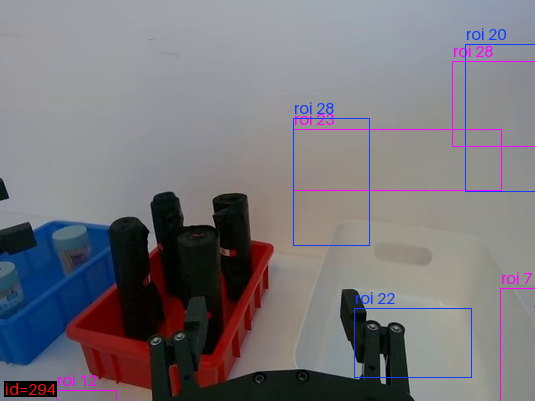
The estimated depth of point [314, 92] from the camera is 50.2 centimetres.
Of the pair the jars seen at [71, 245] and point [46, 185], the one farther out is point [46, 185].
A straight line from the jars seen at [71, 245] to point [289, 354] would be 37.1 centimetres long.
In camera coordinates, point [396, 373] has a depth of 12.0 centimetres.
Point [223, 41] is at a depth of 51.3 centimetres.
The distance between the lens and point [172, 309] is 47.9 centimetres.
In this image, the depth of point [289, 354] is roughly 40.2 centimetres.
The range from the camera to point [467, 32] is 42.1 centimetres.
